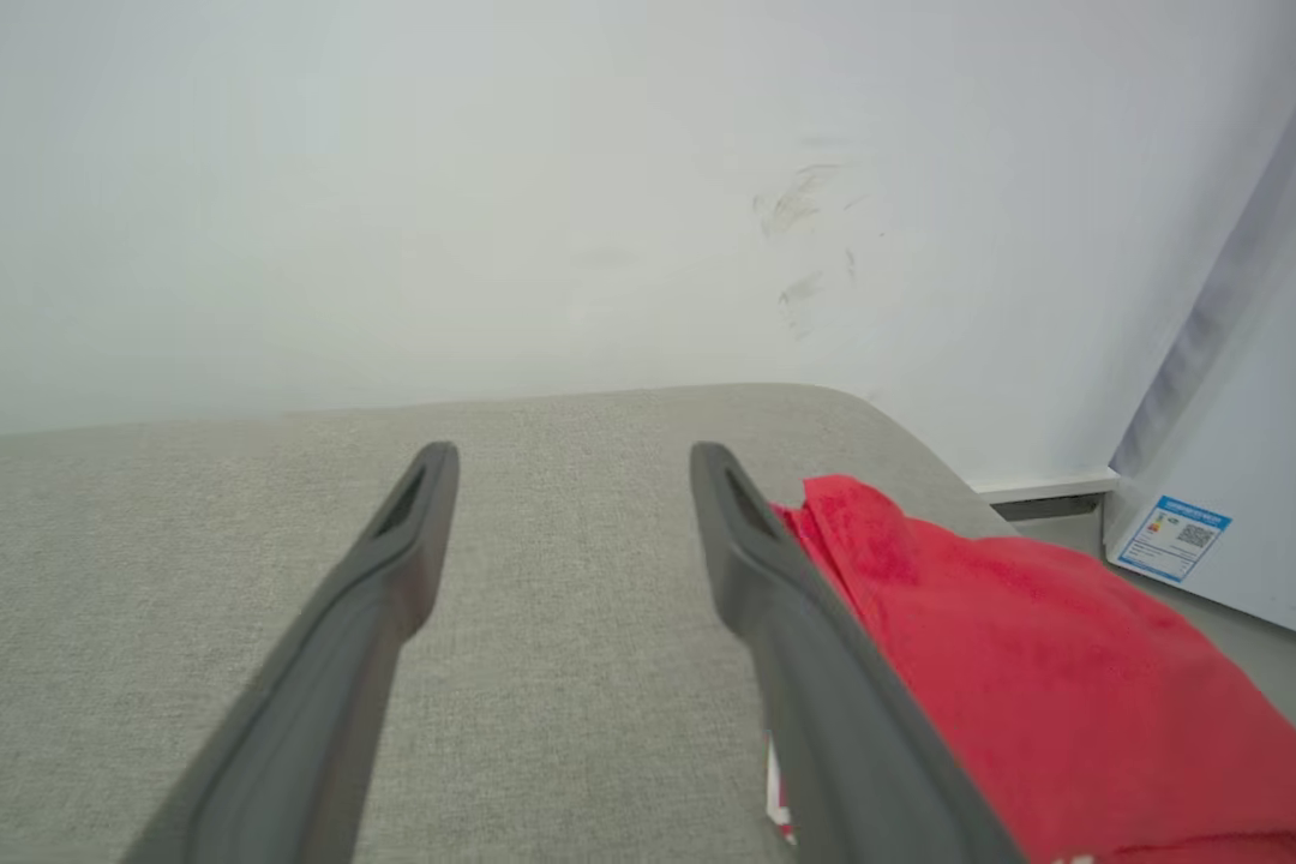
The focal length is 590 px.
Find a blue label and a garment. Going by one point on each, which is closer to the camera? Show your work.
Blue label: at (1171, 534), depth ~ 71.9 cm
Garment: at (1014, 672), depth ~ 21.0 cm
Depths: 21.0 < 71.9
Closer to the camera: garment
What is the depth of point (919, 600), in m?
0.237
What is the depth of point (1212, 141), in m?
0.563
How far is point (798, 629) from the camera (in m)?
0.071
